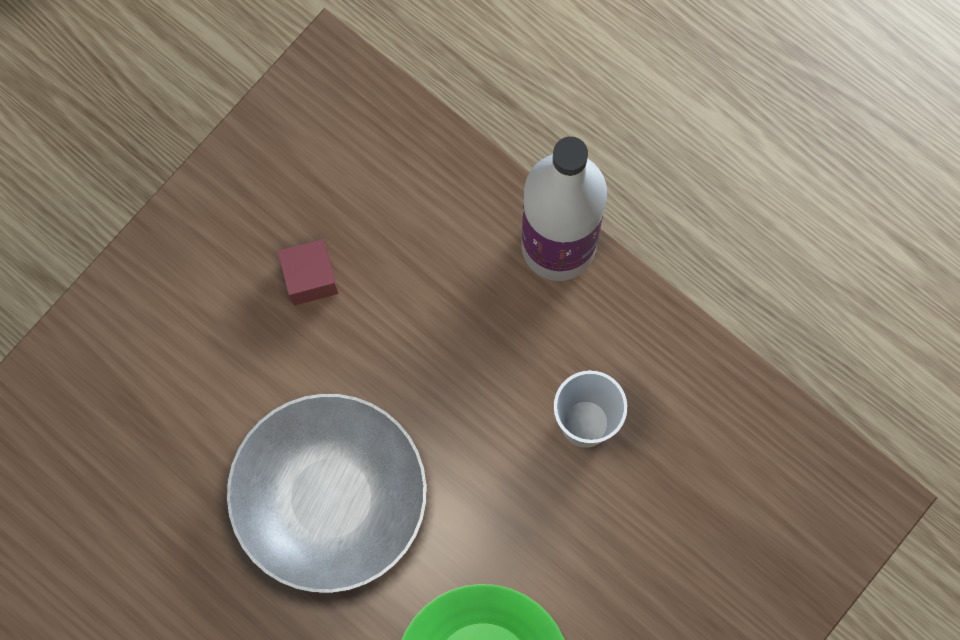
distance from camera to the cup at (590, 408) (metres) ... 1.79
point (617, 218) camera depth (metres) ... 2.58
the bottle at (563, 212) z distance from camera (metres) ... 1.62
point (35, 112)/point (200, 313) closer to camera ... point (200, 313)
